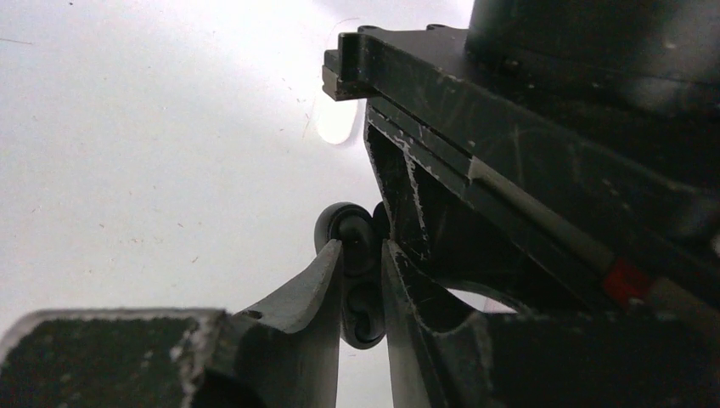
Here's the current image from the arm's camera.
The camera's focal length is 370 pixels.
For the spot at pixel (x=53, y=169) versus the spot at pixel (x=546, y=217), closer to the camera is the spot at pixel (x=546, y=217).
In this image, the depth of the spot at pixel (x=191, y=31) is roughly 34.4 cm.
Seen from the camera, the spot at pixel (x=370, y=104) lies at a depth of 10.4 cm.
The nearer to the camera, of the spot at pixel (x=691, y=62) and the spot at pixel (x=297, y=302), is the spot at pixel (x=691, y=62).
